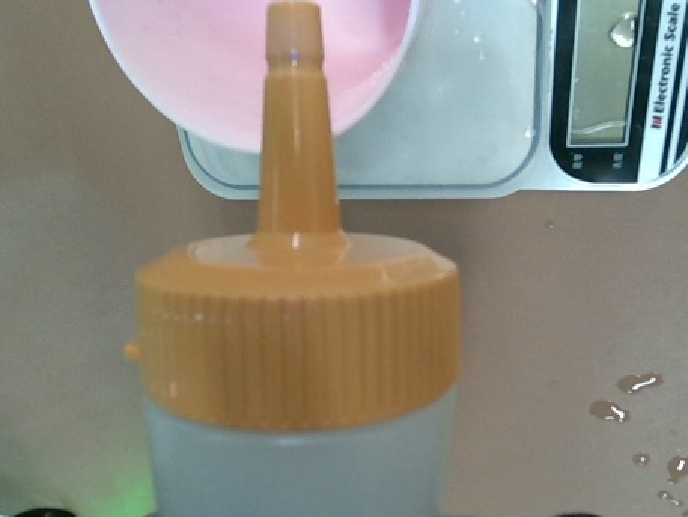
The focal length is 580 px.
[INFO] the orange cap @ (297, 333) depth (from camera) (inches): 3.2
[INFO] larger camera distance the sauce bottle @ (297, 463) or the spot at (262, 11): spot at (262, 11)
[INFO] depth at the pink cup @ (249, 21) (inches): 6.8
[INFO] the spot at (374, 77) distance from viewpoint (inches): 7.4
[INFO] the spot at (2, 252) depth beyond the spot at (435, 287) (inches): 4.5
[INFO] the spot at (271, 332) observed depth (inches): 3.2
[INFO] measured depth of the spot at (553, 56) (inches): 8.0
